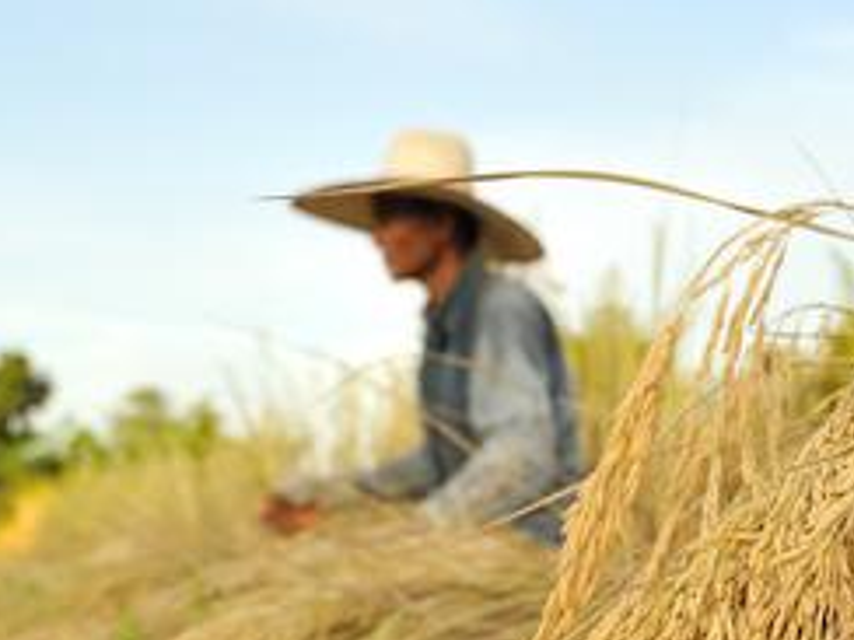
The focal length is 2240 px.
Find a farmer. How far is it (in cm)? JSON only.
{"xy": [460, 358], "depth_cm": 362.1}
